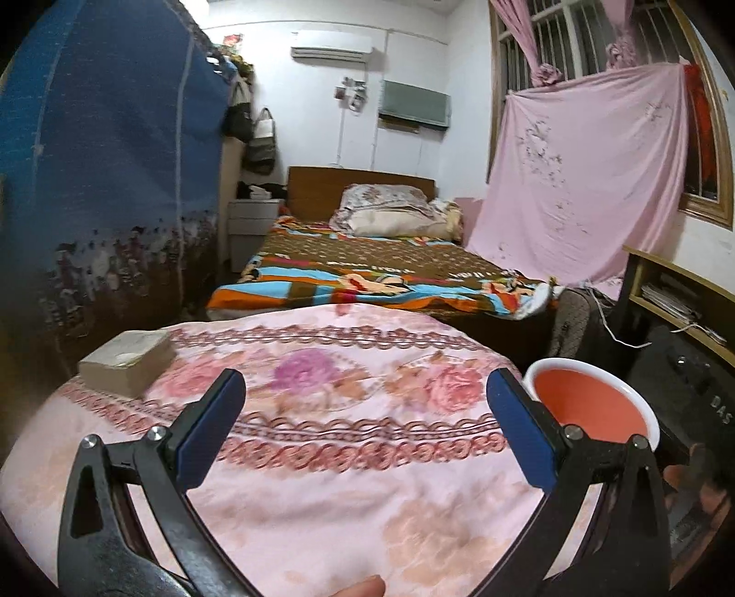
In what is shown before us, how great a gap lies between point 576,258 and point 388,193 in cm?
154.5

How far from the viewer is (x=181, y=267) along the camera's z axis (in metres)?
1.149

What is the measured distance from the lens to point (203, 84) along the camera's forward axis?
1009 millimetres

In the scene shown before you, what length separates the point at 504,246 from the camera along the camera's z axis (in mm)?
1607

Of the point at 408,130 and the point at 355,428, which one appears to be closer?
the point at 355,428

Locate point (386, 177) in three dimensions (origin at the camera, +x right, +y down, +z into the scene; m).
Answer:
(0.230, -1.097, 2.526)

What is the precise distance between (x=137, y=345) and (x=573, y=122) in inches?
73.11

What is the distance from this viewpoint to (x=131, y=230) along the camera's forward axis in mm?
711

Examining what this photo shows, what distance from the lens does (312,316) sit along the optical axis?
0.398 m

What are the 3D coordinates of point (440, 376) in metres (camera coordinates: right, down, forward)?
(0.090, 0.096, 0.307)

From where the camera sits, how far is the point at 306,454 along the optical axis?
190mm

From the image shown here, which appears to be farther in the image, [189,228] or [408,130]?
[408,130]

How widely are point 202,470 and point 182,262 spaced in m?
1.380

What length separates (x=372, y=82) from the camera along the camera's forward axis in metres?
2.239

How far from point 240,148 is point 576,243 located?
256.0 centimetres

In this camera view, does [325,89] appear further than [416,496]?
Yes

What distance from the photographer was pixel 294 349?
326 mm
